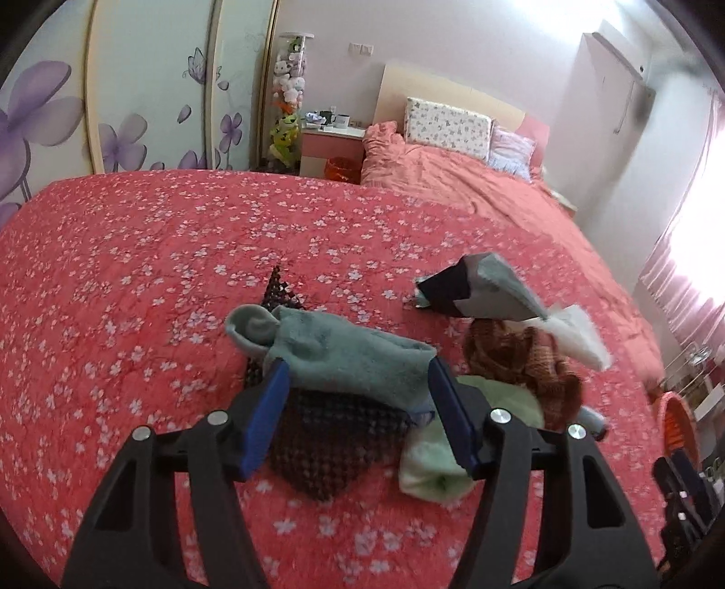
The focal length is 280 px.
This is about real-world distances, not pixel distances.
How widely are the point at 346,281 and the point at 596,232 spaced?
3212 mm

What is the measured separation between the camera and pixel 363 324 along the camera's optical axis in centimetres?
20.4

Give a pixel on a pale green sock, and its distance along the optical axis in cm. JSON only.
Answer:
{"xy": [435, 471], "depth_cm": 12.1}

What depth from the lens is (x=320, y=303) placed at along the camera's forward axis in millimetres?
210

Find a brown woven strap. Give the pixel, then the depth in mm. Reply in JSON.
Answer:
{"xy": [521, 363], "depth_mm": 138}

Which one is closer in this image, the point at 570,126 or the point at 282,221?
the point at 282,221

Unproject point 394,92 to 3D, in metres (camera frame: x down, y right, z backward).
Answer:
(-1.427, 0.229, -1.558)

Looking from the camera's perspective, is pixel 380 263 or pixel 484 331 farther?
pixel 380 263

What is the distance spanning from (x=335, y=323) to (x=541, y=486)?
0.599 feet

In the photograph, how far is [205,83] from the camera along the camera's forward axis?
0.893 metres

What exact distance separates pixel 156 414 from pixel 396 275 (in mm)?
219

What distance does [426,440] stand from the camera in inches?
5.36

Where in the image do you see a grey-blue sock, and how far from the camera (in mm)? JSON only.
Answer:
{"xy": [335, 351], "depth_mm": 129}

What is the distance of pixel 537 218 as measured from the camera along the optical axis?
1239mm

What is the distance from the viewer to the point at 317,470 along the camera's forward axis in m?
0.124

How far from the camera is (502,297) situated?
14.1 centimetres

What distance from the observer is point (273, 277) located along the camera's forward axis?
0.707 feet

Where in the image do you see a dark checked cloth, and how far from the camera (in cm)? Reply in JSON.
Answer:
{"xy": [335, 449], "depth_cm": 13.0}

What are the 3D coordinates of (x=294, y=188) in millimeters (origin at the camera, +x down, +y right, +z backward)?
(-141, -87, -337)

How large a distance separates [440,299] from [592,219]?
10.622ft

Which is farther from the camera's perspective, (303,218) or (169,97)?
(169,97)
